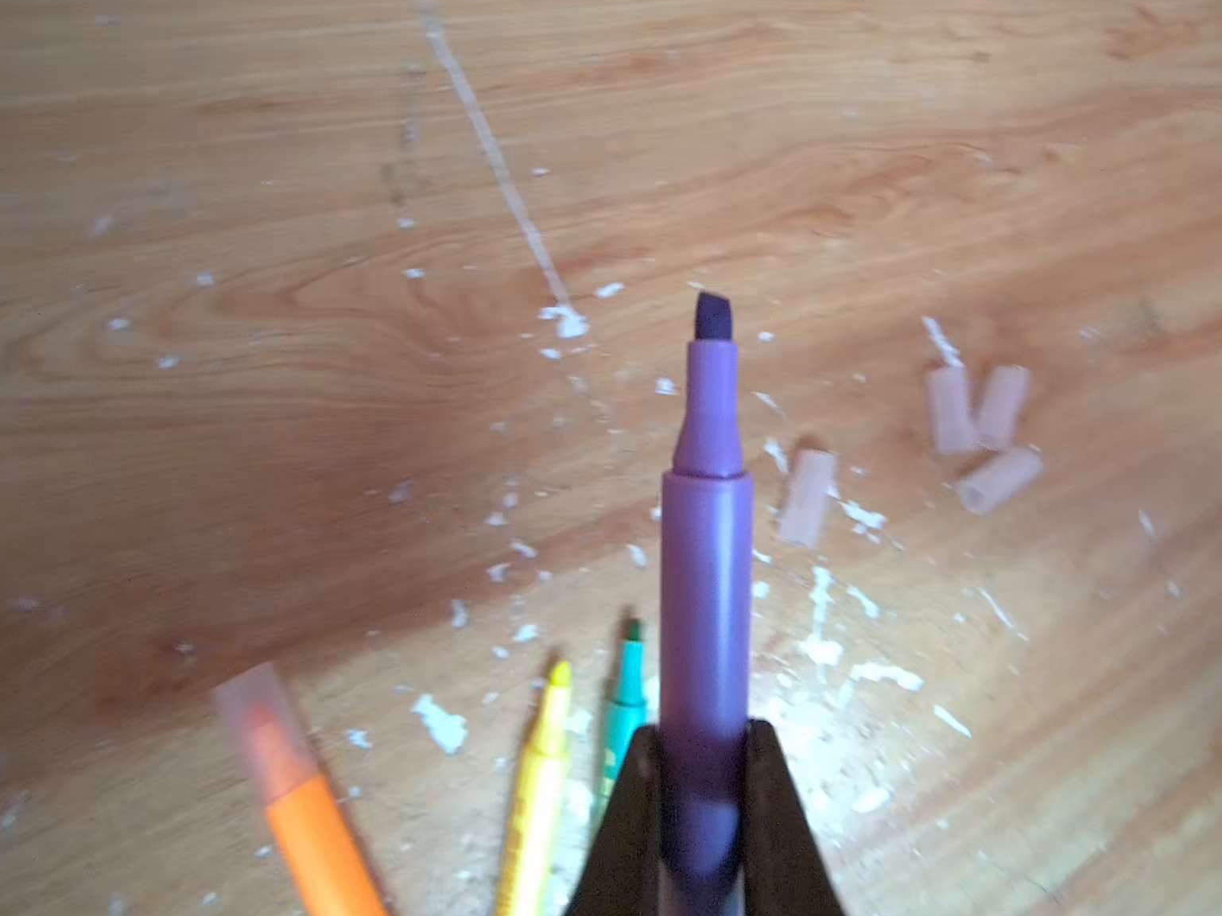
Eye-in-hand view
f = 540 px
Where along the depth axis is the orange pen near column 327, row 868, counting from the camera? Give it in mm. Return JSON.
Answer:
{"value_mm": 157}
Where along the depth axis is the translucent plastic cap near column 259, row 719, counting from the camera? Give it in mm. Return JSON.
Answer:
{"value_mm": 164}
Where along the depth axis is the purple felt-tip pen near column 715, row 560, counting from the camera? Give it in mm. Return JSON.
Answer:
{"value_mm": 70}
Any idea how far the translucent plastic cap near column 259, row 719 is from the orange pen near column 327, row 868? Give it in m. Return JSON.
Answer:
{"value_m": 0.046}
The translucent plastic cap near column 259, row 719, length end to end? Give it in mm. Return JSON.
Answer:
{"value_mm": 36}
